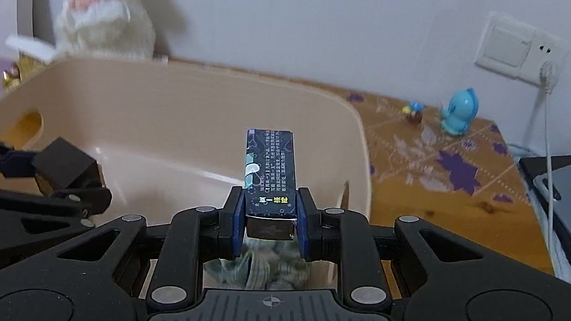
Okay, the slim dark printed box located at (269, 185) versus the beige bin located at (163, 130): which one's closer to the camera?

the slim dark printed box

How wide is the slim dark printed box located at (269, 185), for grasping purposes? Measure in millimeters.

19 mm

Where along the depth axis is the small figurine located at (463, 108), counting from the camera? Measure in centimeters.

42.5 cm

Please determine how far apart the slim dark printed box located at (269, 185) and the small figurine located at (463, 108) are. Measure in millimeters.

406 mm

